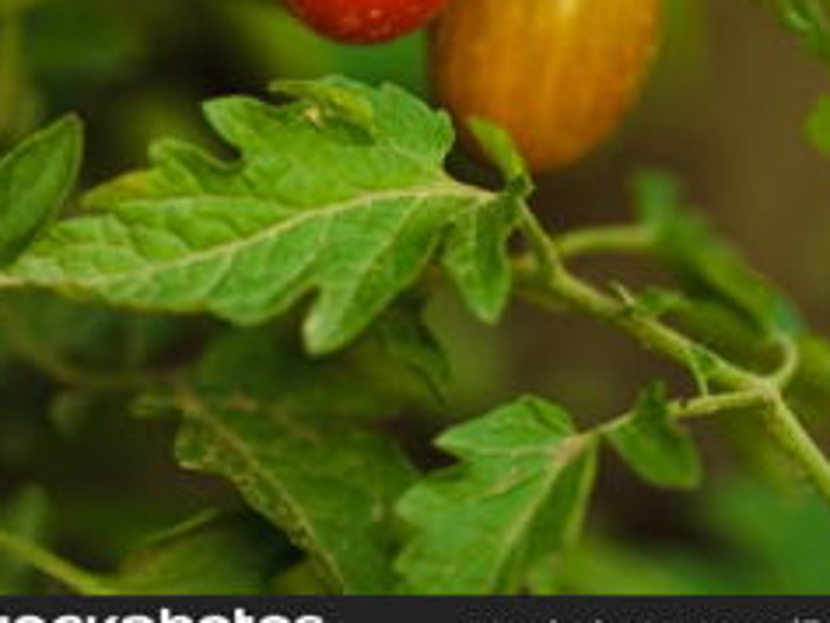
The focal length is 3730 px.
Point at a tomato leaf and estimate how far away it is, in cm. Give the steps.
Pixel: (285, 218)
Edges: (5, 278), (509, 197)
Size in the image = √((509 − 5)² + (278 − 197)²) = 510 px
Actual size ≈ 6.6 cm
Depth = focal length × actual size ÷ size in the image = 3730 × 6.6 ÷ 510 = 48.3 cm
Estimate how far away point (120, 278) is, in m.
0.47
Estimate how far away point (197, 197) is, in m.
0.48
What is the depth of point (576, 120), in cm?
54.9
